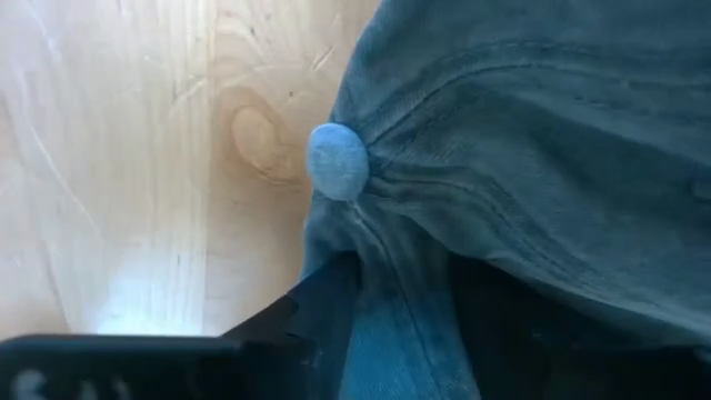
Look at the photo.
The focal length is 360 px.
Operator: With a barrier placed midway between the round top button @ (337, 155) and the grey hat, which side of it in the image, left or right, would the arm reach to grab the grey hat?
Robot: right
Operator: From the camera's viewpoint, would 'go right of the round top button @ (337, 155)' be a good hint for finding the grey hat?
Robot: yes
